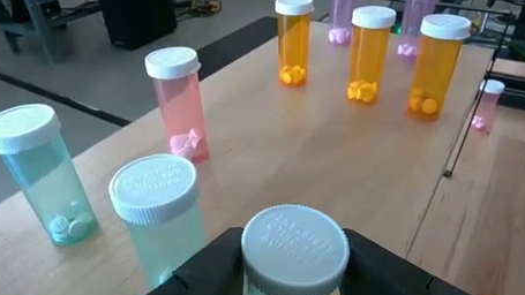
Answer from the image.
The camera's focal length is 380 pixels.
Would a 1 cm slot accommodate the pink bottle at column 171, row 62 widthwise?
No
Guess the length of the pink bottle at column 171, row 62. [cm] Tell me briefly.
I'd put the pink bottle at column 171, row 62 at 6.5 cm.
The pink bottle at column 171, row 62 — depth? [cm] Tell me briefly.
About 18.6 cm from the camera.
